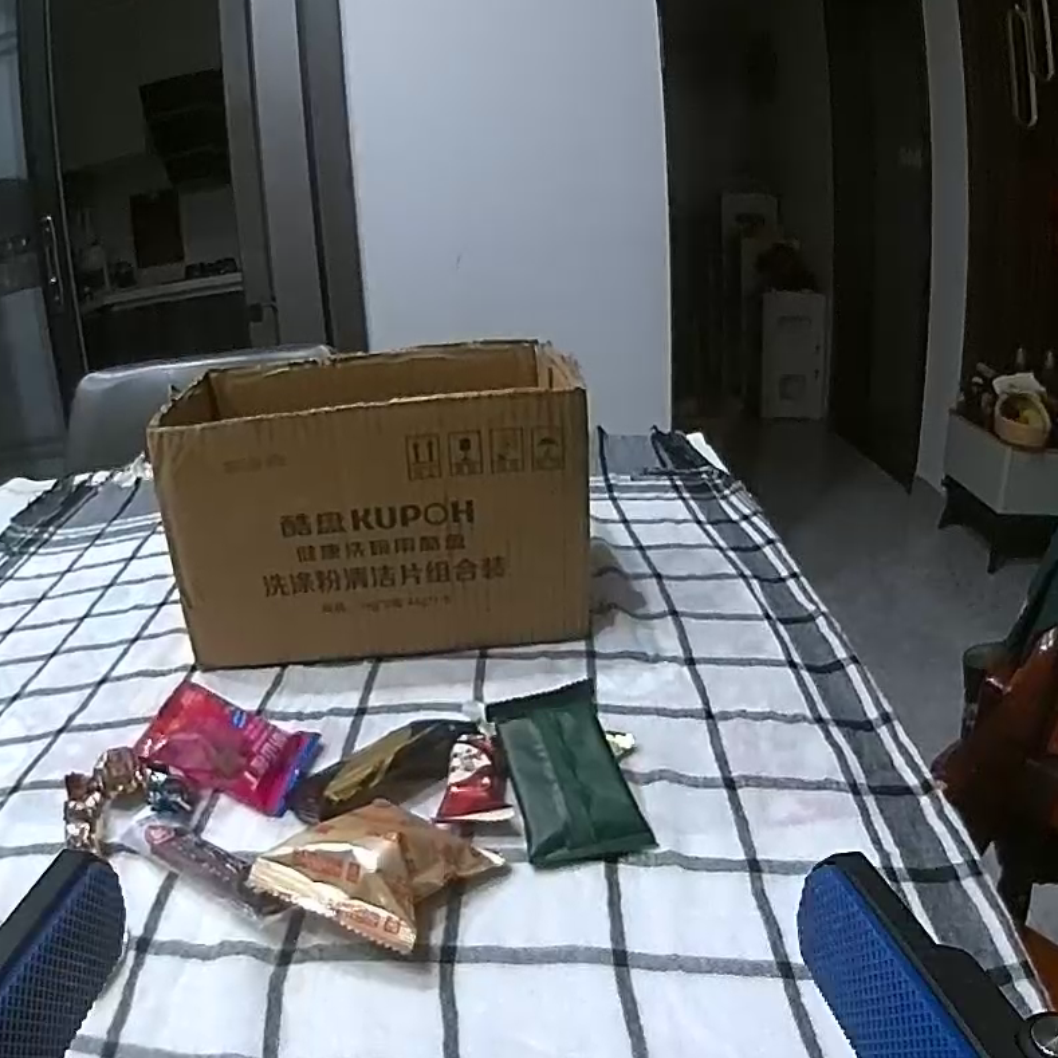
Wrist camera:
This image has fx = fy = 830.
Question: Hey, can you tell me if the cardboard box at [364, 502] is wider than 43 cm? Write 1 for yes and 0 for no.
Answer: 0

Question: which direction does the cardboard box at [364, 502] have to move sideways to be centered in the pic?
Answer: right

